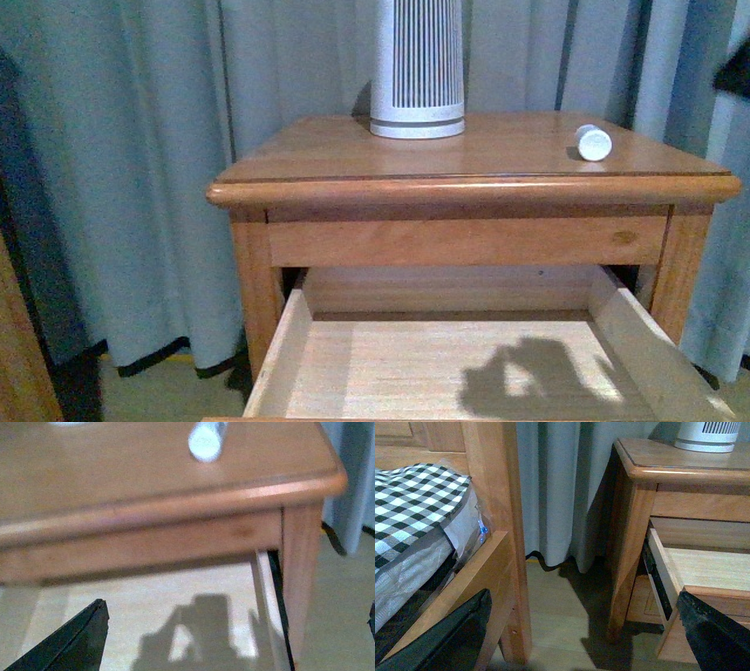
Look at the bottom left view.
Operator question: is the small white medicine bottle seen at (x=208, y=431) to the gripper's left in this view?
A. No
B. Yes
B. Yes
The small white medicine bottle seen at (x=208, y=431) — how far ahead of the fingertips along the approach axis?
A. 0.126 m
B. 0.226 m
B. 0.226 m
